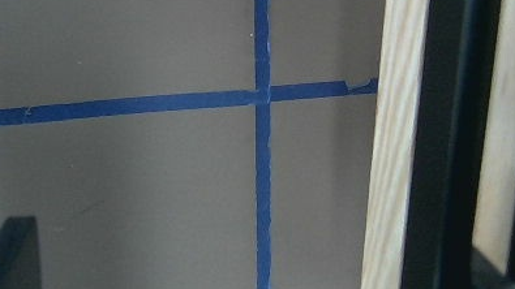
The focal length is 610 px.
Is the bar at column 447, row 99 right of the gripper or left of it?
right

